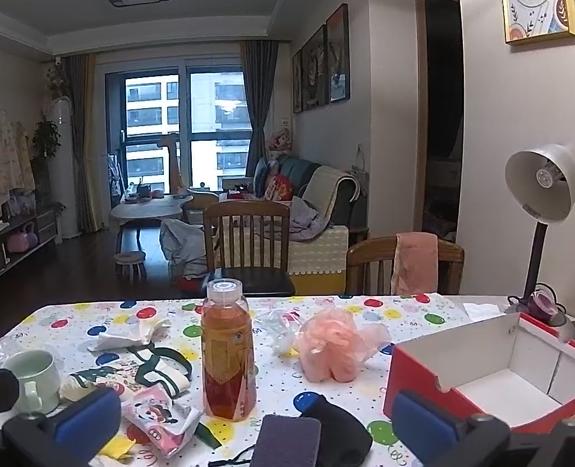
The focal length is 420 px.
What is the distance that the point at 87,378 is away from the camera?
502 millimetres

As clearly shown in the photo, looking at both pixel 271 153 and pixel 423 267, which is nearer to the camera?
pixel 423 267

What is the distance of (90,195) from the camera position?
4.682 m

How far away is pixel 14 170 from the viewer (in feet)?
11.487

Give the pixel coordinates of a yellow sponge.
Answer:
(116, 448)

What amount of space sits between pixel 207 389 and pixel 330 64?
2947 mm

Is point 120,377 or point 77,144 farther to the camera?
point 77,144

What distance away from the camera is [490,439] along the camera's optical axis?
0.260 feet

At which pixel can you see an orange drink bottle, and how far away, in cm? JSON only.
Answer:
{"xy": [229, 355], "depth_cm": 48.3}

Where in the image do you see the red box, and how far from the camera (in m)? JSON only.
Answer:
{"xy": [414, 378], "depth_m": 0.462}

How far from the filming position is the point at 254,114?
4.978 meters

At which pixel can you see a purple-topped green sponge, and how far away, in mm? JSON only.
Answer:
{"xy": [282, 459], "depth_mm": 390}

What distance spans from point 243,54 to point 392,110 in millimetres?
3060

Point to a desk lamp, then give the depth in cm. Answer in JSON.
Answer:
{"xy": [543, 181], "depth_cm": 62.1}

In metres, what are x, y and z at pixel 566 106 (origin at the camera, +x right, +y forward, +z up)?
(0.687, 0.834, 0.339)

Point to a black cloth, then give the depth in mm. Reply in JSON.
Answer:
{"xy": [341, 434], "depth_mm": 447}

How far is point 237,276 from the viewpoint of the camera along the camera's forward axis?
6.732ft

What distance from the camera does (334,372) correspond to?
597 millimetres

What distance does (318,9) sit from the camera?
3.114 metres

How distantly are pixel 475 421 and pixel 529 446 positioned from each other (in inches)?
0.68

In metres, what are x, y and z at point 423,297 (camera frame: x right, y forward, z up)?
(0.314, 0.921, -0.141)

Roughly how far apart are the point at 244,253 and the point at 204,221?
0.887ft

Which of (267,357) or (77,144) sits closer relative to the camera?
(267,357)
